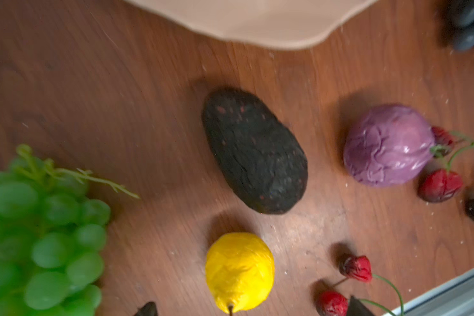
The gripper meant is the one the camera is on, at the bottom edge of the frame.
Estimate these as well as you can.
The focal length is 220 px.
Input: Gripper-to-avocado at <254, 151> alignment offset, please. (in cm)
Output: right 0.2, up 4.7
Input: How distant is the yellow lemon-like fruit at <238, 271> from the gripper fingertips? (in cm) Just the number.
Output: 5.1
Input: How far ahead, along the approach direction, is the avocado at <254, 151> from the gripper fingers? (in cm) Just the number.
Output: 6.4
